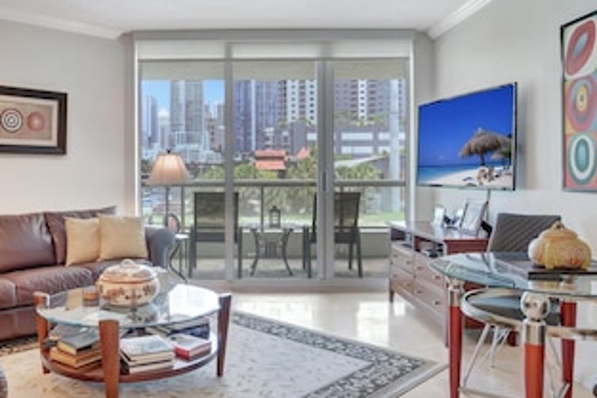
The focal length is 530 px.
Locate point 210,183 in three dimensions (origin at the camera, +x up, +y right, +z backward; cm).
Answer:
(16, -91, -528)

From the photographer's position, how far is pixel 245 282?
5238 millimetres

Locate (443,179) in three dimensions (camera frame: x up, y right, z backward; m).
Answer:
(0.16, 1.15, -4.55)

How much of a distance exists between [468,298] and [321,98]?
2.98 meters

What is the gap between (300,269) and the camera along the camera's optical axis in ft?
17.9

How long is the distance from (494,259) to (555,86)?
1.35 m

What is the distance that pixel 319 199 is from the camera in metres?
5.43

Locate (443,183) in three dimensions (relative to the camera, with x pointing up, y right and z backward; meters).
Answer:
(0.13, 1.16, -4.57)

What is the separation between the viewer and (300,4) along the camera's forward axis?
171 inches

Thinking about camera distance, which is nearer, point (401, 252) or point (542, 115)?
point (542, 115)

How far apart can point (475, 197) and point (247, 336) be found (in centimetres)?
213

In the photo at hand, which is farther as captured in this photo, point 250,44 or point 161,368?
point 250,44

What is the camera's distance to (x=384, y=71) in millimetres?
5466

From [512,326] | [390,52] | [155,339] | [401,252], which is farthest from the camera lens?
[390,52]

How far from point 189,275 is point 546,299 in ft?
12.3

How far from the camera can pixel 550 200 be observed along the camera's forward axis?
3538mm

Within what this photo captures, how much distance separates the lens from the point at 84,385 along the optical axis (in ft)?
9.19

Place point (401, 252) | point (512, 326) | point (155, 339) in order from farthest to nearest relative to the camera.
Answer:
point (401, 252), point (155, 339), point (512, 326)

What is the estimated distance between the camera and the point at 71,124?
15.5ft

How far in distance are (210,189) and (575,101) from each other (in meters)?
3.21

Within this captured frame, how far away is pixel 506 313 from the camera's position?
8.97 ft

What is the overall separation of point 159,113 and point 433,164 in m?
2.65

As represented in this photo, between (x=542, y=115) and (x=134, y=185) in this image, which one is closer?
(x=542, y=115)
